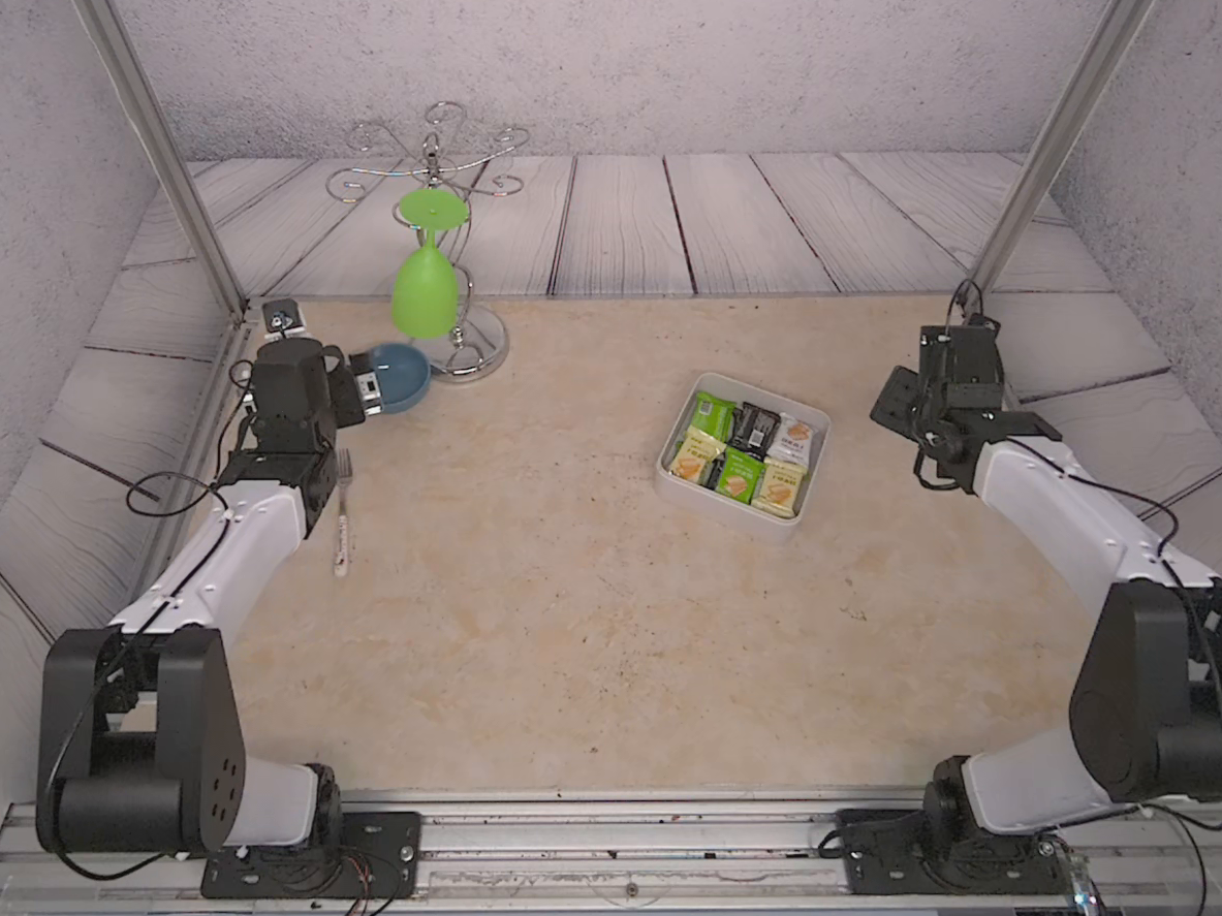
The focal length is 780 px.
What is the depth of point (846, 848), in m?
0.745
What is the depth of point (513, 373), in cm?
114.8
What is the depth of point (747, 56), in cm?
97.6
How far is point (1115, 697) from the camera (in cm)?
45.2
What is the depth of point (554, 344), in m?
1.186
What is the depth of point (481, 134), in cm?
105.9
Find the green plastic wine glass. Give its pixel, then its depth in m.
(424, 298), 0.916 m
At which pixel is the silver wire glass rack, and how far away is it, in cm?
(471, 351), 119.5 cm
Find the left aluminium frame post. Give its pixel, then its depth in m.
(151, 115), 0.999 m
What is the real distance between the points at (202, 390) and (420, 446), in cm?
37.8
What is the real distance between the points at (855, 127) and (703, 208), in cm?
22.9
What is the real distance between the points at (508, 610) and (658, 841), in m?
0.280
